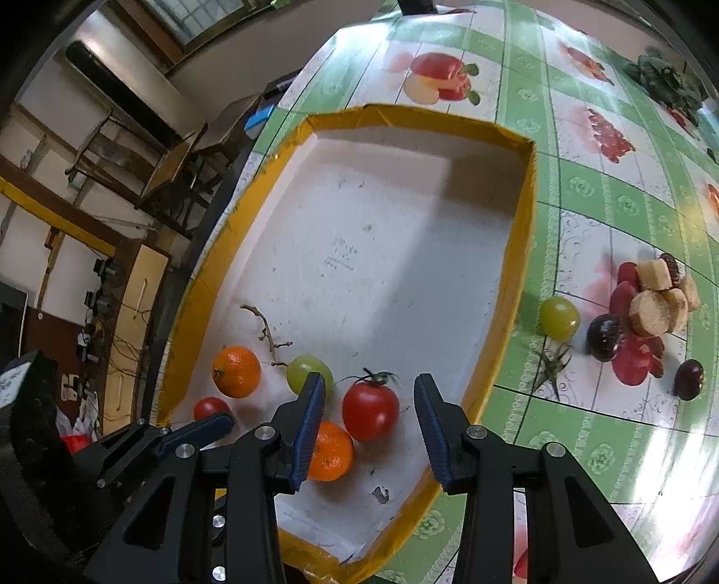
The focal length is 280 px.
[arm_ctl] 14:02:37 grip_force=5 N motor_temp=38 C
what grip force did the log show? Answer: 5 N
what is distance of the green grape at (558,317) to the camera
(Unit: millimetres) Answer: 127 mm
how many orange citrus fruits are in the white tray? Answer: two of them
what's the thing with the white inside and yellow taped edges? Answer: a shallow tray or box lid
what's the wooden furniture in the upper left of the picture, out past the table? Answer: those are wooden chairs.
